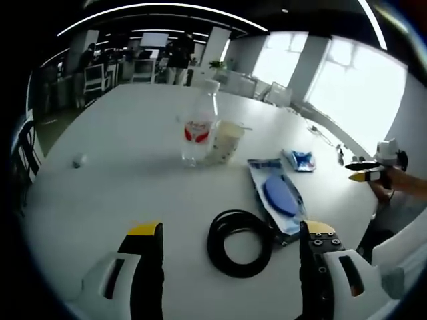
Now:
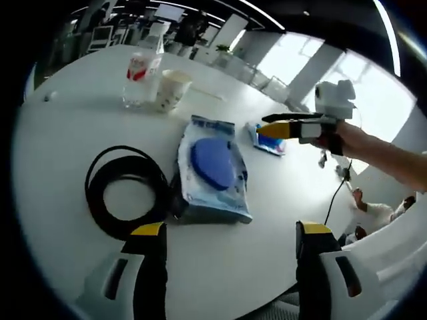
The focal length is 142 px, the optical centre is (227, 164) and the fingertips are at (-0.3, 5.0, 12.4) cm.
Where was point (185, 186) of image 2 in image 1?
[278, 223]
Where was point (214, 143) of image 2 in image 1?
[274, 181]
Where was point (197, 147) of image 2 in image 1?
[267, 189]
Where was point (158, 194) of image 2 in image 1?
[263, 235]
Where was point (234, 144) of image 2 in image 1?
[285, 176]
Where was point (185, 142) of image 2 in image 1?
[259, 188]
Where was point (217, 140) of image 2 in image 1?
[275, 177]
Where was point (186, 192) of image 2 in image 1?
[281, 227]
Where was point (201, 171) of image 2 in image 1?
[279, 207]
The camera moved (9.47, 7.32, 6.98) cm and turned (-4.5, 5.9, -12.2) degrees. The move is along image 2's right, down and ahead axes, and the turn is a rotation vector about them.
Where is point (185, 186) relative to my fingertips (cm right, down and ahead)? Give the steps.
In image 1: (278, 223)
Lens distortion: too large to triangulate
Depth by eye ≈ 16.8 cm
Right of the camera ≈ -5.2 cm
Down from the camera ≈ 2.7 cm
Offset = (right, down, depth) − fingertips = (-5.2, 2.7, 16.8) − (-0.3, 5.0, 12.4) = (-4.9, -2.3, 4.4) cm
Between the fingers? no
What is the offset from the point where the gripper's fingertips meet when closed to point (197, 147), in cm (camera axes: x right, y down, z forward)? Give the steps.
In image 1: (267, 189)
Lens distortion: small
With the camera's turn undone = (267, 189) rotated by (4.5, -5.9, 12.2) degrees = (247, 183)
Parallax in x = 247 − 197 = 50 px
Pixels from centre = 247 − 227 = 20 px
Depth = (focal length × move right − pixels from centre × move ahead) / parallax = (142 × 9.47 − 20 × 6.98) / 50 = (1344.74 − 139.6) / 50 = 1205.14 / 50 = 24.1 cm
Right of the camera = (x − centre x) × depth / focal length = (197 − 227) × 24.1 / 142 = -5.1 cm
Down from the camera = (y − centre y) × depth / focal length = (147 − 164) × 24.1 / 142 = -2.9 cm
Offset = (right, down, depth) − fingertips = (-5.1, -2.9, 24.1) − (-0.3, 5.0, 12.4) = (-4.8, -7.9, 11.7) cm
Between the fingers? no
